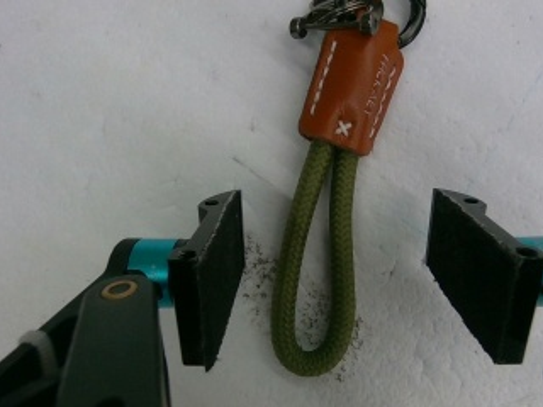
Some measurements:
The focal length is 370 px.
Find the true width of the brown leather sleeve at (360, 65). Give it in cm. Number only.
2.2
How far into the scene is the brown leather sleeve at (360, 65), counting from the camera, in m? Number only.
0.099
